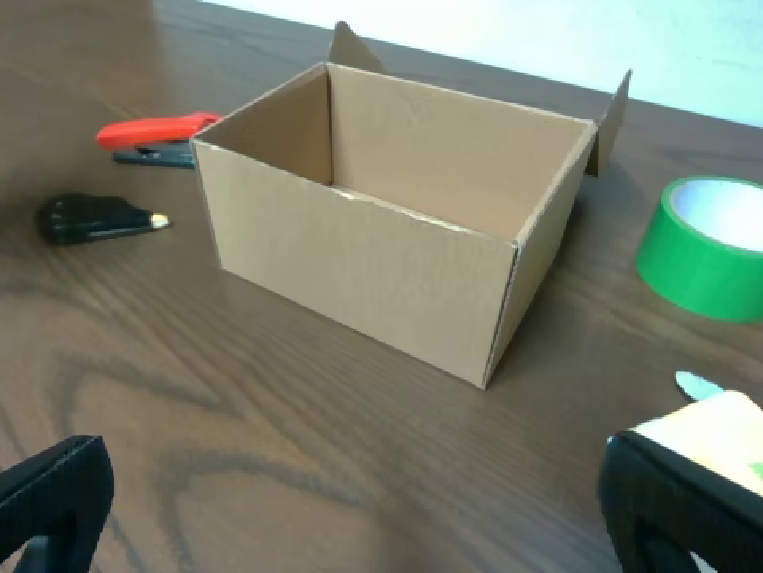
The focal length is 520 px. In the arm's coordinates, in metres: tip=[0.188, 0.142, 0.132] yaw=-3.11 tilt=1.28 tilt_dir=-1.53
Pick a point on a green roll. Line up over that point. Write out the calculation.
Green roll: at (722, 280)
Spot straight below the gripper: below the picture
Gap right in the picture ≈ 0.210 m
Gap up in the picture ≈ 0.179 m
Picture right, in the arm's axes = (cos(yaw), sin(yaw)) = (cos(-3.11), sin(-3.11)) = (-1.000, -0.032)
Picture up, in the arm's axes = (-sin(yaw), cos(yaw)) = (0.032, -1.000)
Move = gap right · picture right + gap up · picture up = 0.210 · (-1.000, -0.032) + 0.179 · (0.032, -1.000) = (-0.204, -0.186) m
Goal = tip + move = (0.188, 0.142) + (-0.204, -0.186) = (-0.016, -0.044) m
Length of the move = √((-0.204)² + (-0.186)²) = 0.276 m
Lined up before the move (within 0.02 m)? 0.276 ≥ 0.02, so no
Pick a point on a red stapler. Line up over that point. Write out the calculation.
Red stapler: at (150, 142)
Spot straight below the gripper: below the picture
Gap right in the picture ≈ -0.181 m
Gap up in the picture ≈ 0.363 m
Picture right, in the arm's axes = (cos(yaw), sin(yaw)) = (cos(-3.11), sin(-3.11)) = (-1.000, -0.032)
Picture up, in the arm's axes = (-sin(yaw), cos(yaw)) = (0.032, -1.000)
Move = gap right · picture right + gap up · picture up = -0.181 · (-1.000, -0.032) + 0.363 · (0.032, -1.000) = (0.193, -0.357) m
Goal = tip + move = (0.188, 0.142) + (0.193, -0.357) = (0.381, -0.215) m
Length of the move = √(0.193² + (-0.357)²) = 0.406 m
Lined up before the move (within 0.02 m)? 0.406 ≥ 0.02, so no
